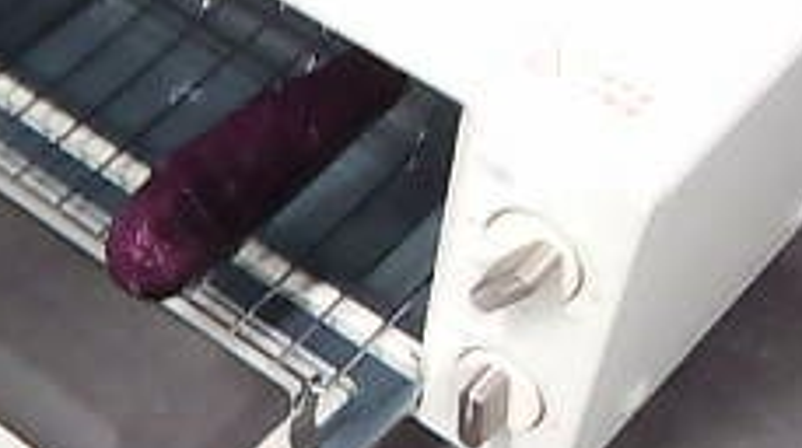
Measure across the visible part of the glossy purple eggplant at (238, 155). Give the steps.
Actual span: about 4.1 cm
Edge pixels: (213, 127), (285, 208)
Span in the image = sqrt((285 - 213)^2 + (208 - 127)^2) = 108 px
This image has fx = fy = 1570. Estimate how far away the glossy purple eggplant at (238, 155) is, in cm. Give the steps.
Depth = focal length * actual span / span in the image = 1570 * 4.1 / 108 = 59.6 cm
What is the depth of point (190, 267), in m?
0.57
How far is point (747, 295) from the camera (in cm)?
68.7
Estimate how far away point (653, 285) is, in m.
0.52
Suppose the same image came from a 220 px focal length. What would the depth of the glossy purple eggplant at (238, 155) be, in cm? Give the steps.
Depth = focal length * actual span / span in the image = 220 * 4.1 / 108 = 8.4 cm
